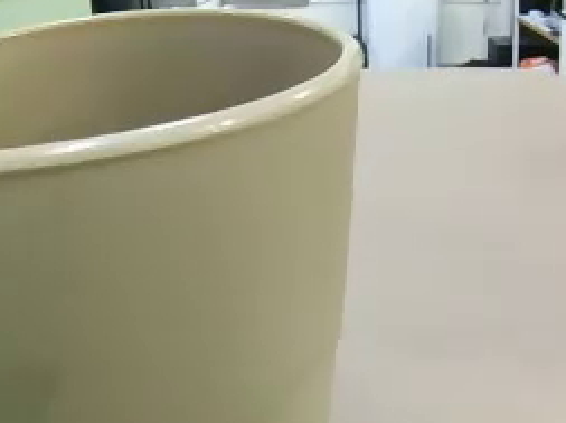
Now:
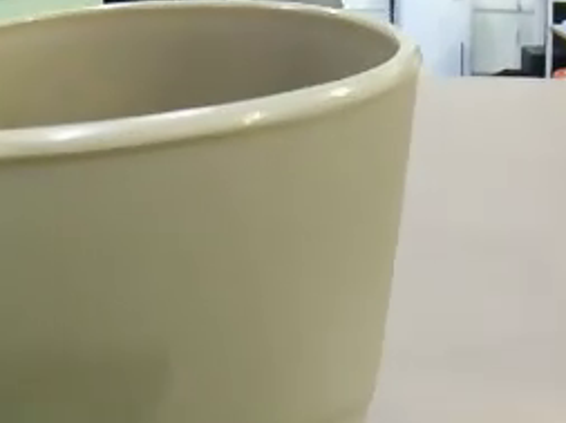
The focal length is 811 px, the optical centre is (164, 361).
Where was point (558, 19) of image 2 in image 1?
[524, 9]
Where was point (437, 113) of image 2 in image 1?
[402, 103]
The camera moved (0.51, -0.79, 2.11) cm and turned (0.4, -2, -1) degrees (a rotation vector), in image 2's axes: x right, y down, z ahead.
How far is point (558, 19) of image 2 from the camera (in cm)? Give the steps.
In image 1: (524, 9)
Lens distortion: too large to triangulate
Depth ~ 274.0 cm
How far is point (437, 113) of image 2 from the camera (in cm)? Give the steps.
In image 1: (402, 103)
Lens distortion: too large to triangulate
Depth ~ 56.8 cm
